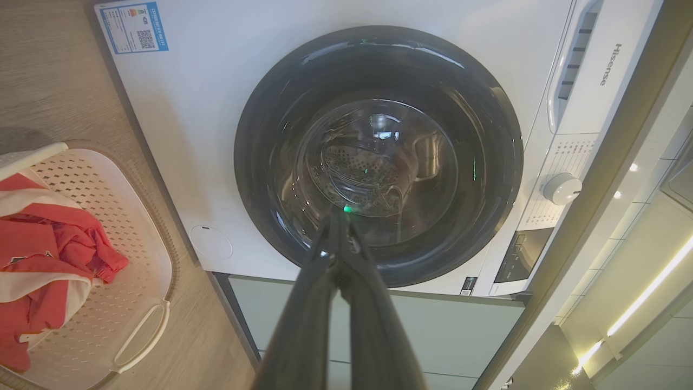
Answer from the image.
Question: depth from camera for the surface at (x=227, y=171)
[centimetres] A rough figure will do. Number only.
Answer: 51

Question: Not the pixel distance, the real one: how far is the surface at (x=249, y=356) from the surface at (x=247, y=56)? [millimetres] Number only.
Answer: 1089

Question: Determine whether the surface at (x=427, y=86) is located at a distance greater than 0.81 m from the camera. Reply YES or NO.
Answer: NO

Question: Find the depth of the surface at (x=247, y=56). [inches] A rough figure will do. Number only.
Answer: 16

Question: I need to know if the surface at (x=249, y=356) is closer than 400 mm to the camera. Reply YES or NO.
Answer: NO

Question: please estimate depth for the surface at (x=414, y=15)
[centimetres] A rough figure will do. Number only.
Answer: 34

